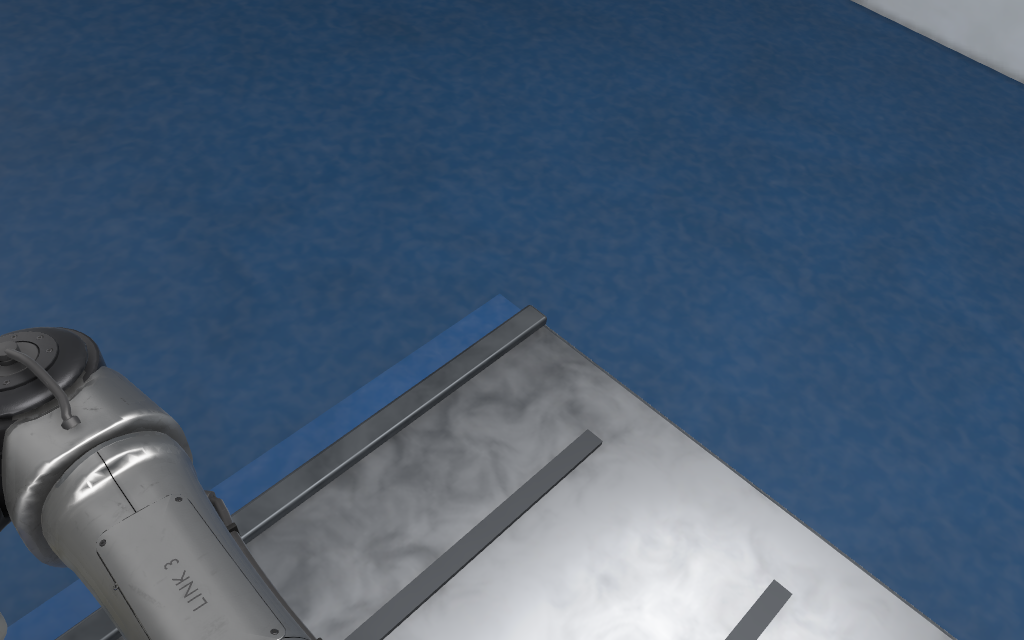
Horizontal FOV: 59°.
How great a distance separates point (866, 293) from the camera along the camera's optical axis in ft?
8.605

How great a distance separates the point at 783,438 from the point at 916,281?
0.804 meters

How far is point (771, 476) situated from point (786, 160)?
4.215 feet

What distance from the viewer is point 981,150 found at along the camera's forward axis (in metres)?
3.200

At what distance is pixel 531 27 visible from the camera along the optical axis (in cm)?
340.2

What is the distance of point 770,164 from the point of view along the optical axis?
2.994 meters

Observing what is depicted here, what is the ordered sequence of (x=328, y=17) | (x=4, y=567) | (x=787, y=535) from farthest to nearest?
(x=328, y=17), (x=4, y=567), (x=787, y=535)

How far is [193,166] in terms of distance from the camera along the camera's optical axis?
264.9 cm

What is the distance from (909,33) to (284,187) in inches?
104.14

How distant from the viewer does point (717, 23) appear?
11.778 ft

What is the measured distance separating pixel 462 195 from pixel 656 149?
2.297 feet

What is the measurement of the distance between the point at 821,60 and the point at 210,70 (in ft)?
7.333

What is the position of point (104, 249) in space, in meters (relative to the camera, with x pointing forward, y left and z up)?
(2.386, 1.066, 0.184)

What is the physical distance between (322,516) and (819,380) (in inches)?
67.18

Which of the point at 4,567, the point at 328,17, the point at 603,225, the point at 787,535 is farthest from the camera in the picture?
the point at 328,17

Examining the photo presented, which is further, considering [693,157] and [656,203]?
[693,157]

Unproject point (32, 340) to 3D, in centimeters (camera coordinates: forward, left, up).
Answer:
(61.9, 32.5, -1.4)

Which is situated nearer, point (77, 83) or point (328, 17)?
point (77, 83)

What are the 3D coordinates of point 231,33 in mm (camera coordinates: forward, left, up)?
(3138, 965, 985)

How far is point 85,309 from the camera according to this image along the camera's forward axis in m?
2.243

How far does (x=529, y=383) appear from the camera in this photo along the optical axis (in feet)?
3.794

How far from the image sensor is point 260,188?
2619 mm

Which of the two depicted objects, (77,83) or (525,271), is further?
(77,83)
